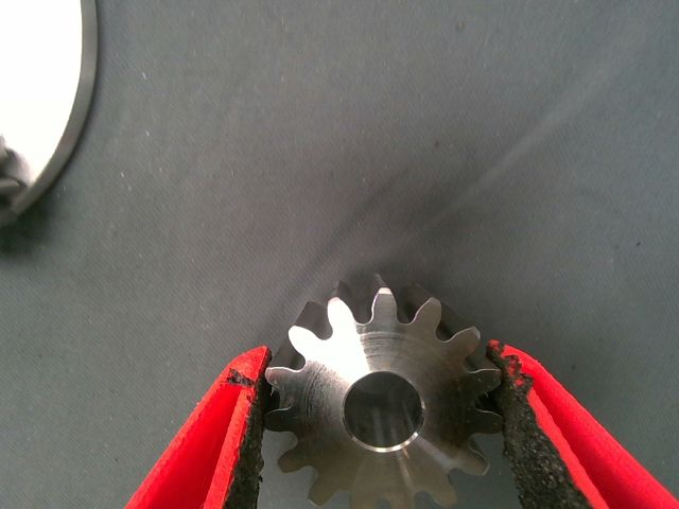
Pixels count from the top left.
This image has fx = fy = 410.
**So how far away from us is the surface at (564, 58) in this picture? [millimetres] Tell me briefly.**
Estimated at 120 millimetres.

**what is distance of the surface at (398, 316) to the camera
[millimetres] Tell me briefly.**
82 millimetres.

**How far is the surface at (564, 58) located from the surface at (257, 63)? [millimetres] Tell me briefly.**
Estimated: 91 millimetres.

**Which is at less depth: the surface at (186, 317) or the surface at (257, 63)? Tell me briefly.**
The surface at (257, 63), it seems.

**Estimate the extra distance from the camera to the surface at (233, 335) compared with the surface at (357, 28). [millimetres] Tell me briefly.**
About 26 millimetres further away.

